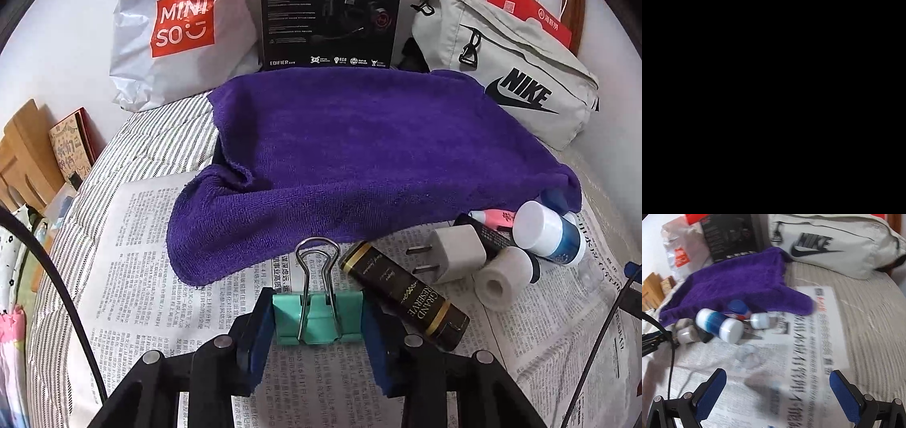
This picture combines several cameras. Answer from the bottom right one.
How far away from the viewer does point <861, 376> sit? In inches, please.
I'd estimate 4.5 inches.
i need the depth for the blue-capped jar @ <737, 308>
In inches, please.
About 7.1 inches from the camera.
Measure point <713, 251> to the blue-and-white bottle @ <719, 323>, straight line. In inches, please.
approx 17.1 inches
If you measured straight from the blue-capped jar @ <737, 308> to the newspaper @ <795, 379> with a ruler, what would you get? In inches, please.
I get 5.0 inches.
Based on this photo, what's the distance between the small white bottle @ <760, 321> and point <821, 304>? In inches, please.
Close to 4.1 inches.
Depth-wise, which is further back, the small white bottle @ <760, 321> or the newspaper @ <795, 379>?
The small white bottle is the more distant one.
